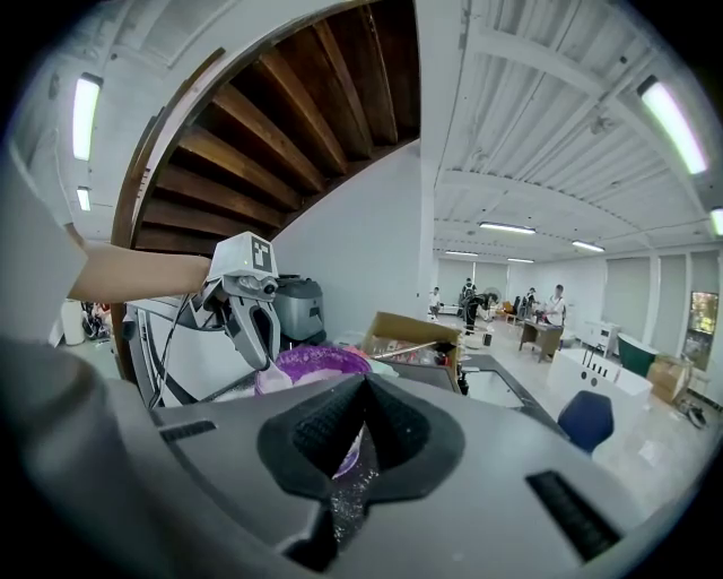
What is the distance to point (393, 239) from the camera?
4.795ft

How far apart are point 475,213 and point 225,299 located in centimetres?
390.8

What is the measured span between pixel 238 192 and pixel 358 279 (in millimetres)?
1243

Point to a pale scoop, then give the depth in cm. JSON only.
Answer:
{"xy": [269, 378], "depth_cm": 18.7}

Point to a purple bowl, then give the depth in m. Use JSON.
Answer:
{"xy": [322, 361], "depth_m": 0.305}

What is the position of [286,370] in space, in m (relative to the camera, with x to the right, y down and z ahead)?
(-0.138, 0.140, 0.265)

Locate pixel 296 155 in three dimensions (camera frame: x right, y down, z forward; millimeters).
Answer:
(-507, -984, 1007)

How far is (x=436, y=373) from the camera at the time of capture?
1.682 feet

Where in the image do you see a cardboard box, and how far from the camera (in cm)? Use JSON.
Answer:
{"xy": [414, 337], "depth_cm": 106.2}

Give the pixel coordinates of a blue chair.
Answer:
(589, 418)

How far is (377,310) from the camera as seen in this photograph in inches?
60.57

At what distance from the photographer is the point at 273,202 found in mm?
1334

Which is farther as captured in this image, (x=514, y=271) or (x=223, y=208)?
(x=514, y=271)

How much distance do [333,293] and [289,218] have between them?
89.0cm

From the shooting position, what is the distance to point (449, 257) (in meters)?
5.45

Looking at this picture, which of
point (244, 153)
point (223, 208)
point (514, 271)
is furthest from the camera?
point (514, 271)

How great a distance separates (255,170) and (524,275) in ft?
22.56

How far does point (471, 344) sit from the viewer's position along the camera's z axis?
3.64 meters

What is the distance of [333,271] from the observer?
5.144 ft

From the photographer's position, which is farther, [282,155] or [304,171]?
[304,171]

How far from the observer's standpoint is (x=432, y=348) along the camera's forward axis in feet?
3.27
